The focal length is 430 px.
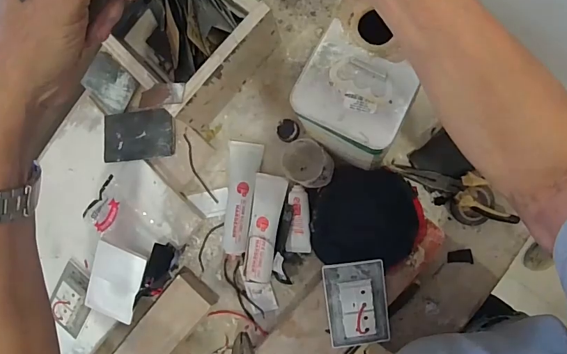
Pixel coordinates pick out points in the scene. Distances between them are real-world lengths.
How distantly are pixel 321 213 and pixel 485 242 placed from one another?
249 mm

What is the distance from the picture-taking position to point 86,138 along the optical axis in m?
0.66

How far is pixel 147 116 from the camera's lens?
655mm

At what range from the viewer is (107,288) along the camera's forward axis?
0.60 meters

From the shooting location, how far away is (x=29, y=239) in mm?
250

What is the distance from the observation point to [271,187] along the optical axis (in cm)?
62.5

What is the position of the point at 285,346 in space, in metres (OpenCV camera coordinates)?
(-0.002, 0.244, 0.579)

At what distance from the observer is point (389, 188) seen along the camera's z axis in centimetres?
57.0

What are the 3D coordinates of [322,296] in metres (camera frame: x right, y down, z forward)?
(0.050, 0.165, 0.571)

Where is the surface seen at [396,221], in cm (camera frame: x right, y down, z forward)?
(14.9, 6.2, 55.9)

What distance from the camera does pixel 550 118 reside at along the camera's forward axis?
25.3 centimetres

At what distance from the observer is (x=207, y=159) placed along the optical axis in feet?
2.19

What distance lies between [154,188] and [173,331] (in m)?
0.22

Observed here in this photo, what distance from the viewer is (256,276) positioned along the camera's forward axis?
61.3 centimetres

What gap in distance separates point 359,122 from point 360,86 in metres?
0.04
